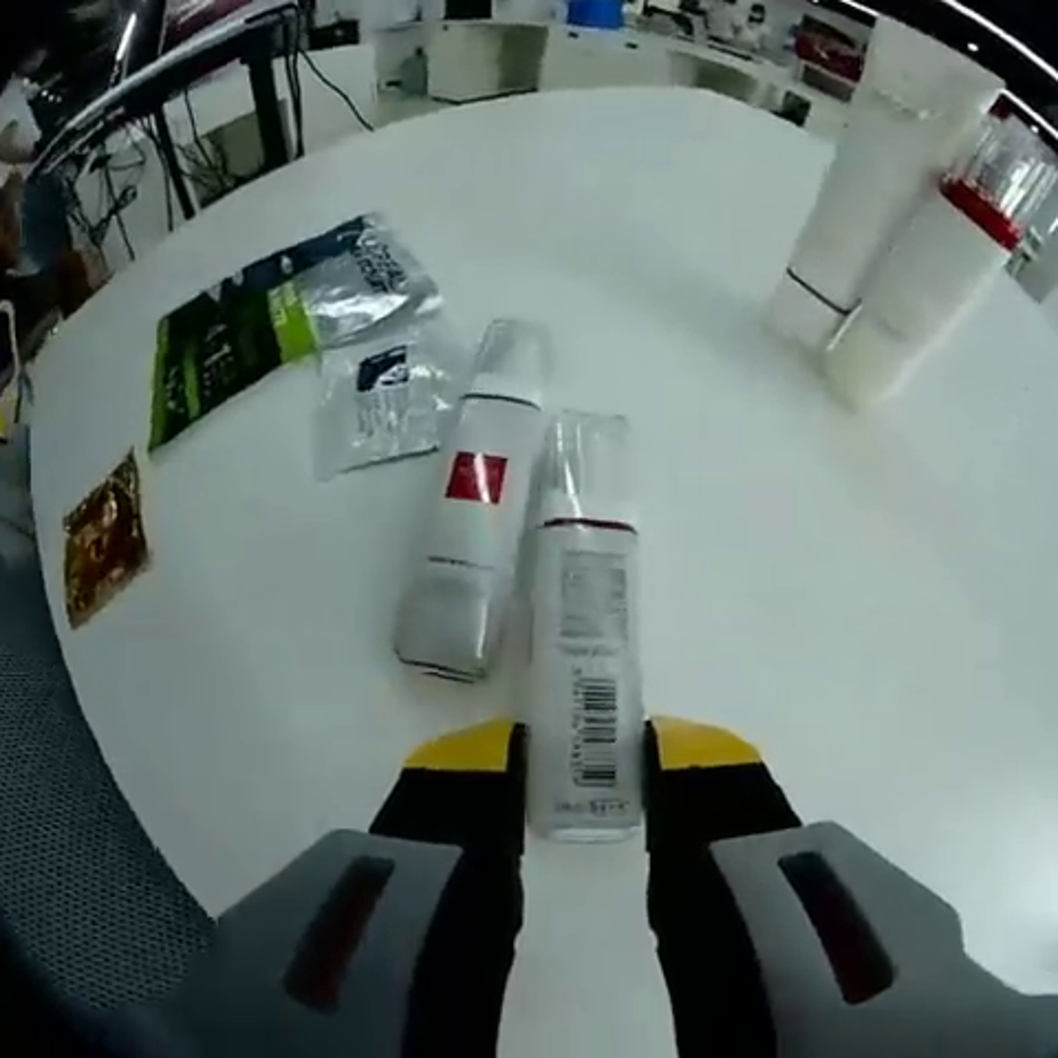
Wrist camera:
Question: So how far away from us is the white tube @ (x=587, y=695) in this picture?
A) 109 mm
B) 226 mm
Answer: A

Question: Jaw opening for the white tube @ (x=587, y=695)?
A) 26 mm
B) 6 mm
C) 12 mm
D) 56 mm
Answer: A

